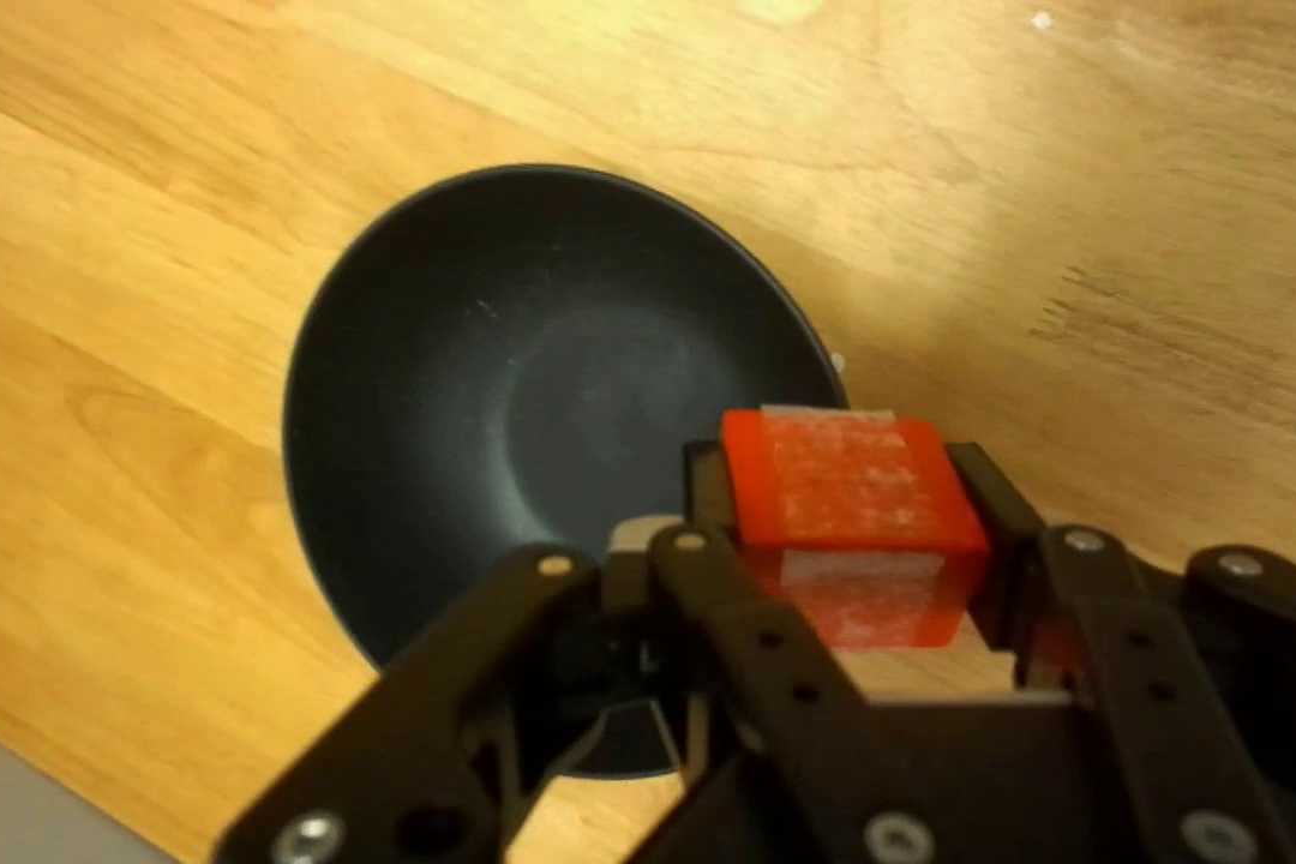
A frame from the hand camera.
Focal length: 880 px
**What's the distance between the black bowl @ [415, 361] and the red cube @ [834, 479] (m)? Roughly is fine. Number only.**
0.18

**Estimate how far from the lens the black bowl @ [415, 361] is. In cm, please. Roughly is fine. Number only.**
29

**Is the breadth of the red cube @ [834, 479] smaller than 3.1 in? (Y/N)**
Y

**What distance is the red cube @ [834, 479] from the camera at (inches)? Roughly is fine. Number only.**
6

